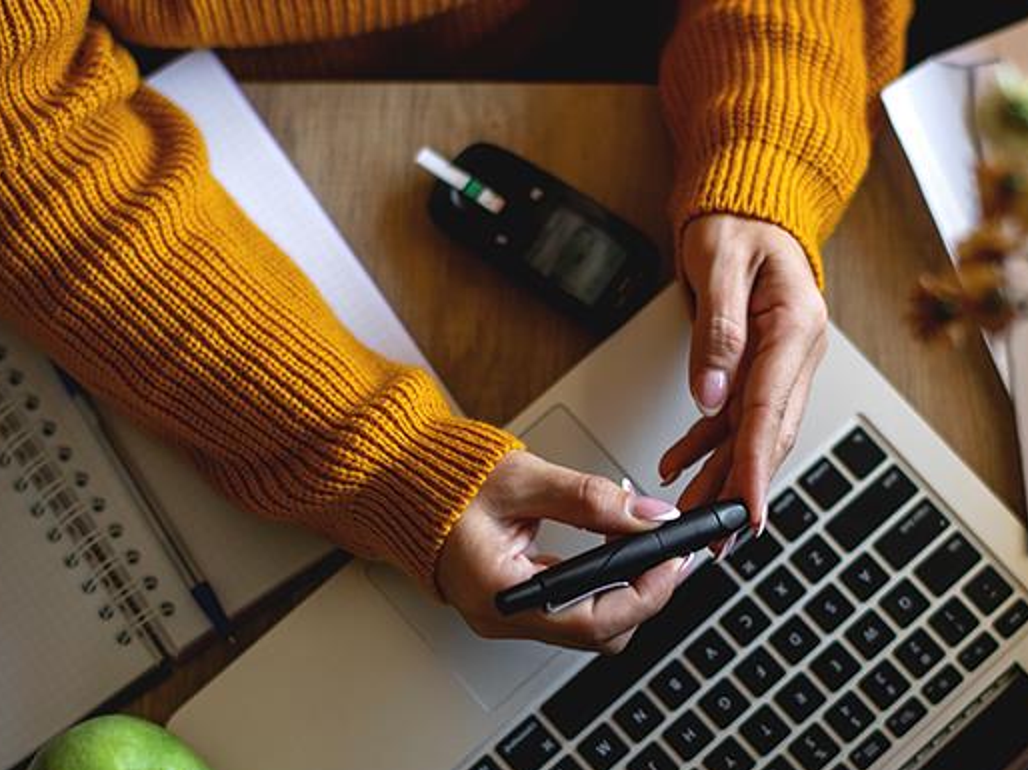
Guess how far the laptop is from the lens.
30.0 inches
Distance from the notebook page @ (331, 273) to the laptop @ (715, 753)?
10.0 inches
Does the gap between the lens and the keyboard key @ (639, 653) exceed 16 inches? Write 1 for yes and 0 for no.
1
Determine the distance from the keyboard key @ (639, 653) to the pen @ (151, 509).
8.2 inches
